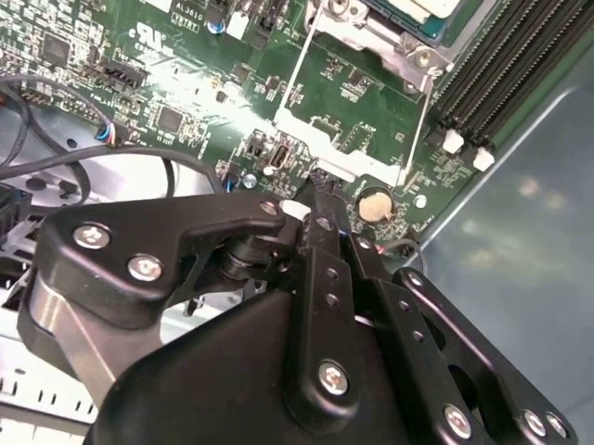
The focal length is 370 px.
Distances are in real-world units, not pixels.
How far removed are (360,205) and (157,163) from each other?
12.2 centimetres

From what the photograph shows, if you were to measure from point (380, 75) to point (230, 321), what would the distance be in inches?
5.89

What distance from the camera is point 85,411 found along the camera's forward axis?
0.197 metres

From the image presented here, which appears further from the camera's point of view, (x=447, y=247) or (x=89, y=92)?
(x=447, y=247)

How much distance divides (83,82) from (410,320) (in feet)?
0.608

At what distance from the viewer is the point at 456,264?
0.207 metres

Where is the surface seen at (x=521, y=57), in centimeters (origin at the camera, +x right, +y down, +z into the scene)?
(10.6, -7.7, 17.2)

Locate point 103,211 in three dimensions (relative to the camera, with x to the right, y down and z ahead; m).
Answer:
(-0.040, -0.002, 0.077)

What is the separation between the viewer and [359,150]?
20.0cm

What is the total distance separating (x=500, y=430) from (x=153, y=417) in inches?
2.92

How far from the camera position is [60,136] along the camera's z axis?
20.9 centimetres

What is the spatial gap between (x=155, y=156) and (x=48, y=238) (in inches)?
5.49

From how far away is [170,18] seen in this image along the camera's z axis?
16.4 cm

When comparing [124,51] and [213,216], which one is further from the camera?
[124,51]

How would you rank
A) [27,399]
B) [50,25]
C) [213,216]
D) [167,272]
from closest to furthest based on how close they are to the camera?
1. [167,272]
2. [213,216]
3. [50,25]
4. [27,399]

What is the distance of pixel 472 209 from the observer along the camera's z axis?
0.667ft

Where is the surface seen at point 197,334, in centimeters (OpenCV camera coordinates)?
(-1.8, 2.1, 6.7)

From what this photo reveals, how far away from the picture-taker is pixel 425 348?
8.2 centimetres

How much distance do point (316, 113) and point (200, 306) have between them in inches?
4.31

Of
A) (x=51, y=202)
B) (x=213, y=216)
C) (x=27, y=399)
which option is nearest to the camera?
(x=213, y=216)

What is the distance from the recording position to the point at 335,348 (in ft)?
0.226

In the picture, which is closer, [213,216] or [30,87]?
[213,216]

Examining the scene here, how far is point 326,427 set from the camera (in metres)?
0.058
